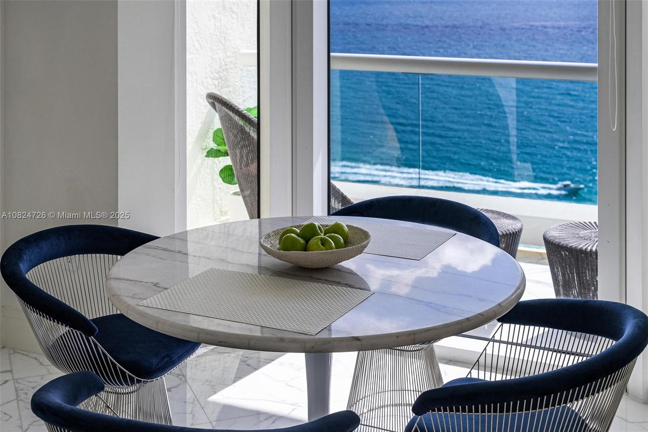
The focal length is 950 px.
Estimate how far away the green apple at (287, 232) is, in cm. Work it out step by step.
Endpoints: (278, 239), (299, 230)
Real span ≈ 6.6 cm
Span in the image = √((299 − 278)² + (239 − 230)²) = 23 px
Distance from the camera = focal length × real span / span in the image = 950 × 6.6 / 23 = 272.6 cm
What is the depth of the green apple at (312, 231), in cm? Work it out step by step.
Endpoints: (299, 236), (320, 226)
Real span ≈ 7.0 cm
Span in the image = √((320 − 299)² + (236 − 226)²) = 23 px
Distance from the camera = focal length × real span / span in the image = 950 × 7.0 / 23 = 289.1 cm
